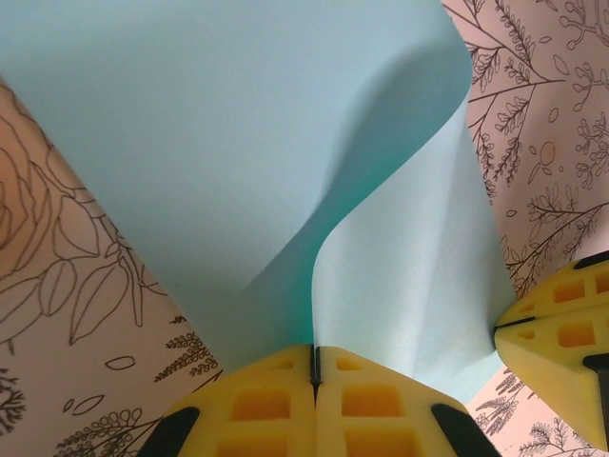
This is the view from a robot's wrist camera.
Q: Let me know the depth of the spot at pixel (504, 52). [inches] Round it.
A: 5 inches
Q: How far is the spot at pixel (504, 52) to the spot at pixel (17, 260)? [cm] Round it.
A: 14 centimeters
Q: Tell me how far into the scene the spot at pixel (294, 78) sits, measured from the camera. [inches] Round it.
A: 3 inches
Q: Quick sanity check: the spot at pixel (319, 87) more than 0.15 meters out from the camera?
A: no
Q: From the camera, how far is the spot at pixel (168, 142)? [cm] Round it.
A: 8 centimeters
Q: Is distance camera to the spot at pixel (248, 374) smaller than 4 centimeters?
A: no
